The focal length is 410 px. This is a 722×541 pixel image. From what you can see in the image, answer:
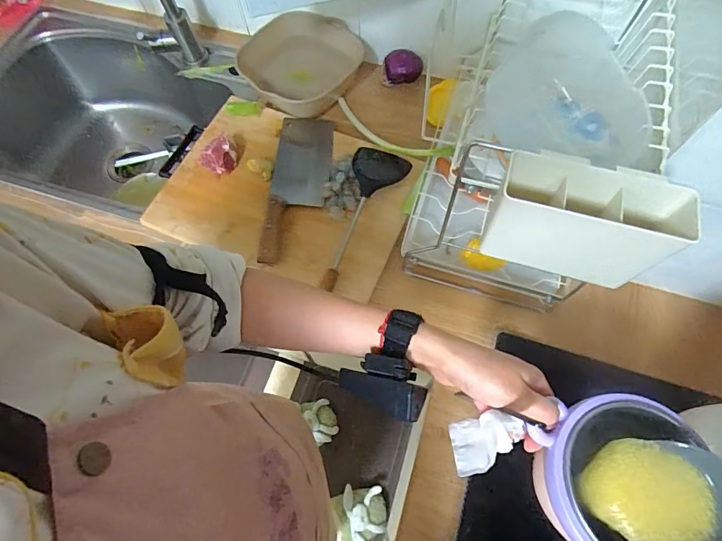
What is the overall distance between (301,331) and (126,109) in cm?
98.5

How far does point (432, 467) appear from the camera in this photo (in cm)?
54.4

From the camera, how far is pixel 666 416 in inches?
13.00

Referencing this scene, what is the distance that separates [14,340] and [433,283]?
0.528 meters

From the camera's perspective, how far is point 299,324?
0.362 m

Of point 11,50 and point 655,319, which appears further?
point 11,50

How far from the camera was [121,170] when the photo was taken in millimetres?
1014

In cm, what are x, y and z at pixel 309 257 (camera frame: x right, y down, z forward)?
(-8.2, -2.1, 64.8)

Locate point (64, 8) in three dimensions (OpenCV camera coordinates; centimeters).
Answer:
(-65.1, -57.7, 90.5)

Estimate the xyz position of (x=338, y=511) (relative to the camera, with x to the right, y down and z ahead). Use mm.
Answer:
(-59, 632, 1079)

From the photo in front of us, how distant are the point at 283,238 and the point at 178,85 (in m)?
0.596

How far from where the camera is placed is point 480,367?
335mm

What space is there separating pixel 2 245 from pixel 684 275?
718 millimetres

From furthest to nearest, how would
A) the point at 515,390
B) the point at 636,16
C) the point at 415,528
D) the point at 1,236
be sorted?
the point at 636,16, the point at 415,528, the point at 515,390, the point at 1,236

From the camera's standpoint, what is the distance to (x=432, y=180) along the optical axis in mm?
689

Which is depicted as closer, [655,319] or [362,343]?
[362,343]

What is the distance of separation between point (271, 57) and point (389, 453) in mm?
1063

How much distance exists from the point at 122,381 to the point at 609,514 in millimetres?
346

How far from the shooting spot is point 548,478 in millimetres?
326

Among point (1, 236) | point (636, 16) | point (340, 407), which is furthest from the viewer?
point (340, 407)

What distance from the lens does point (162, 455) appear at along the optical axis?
24.2cm

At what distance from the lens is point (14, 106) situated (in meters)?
0.973

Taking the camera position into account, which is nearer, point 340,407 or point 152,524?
point 152,524
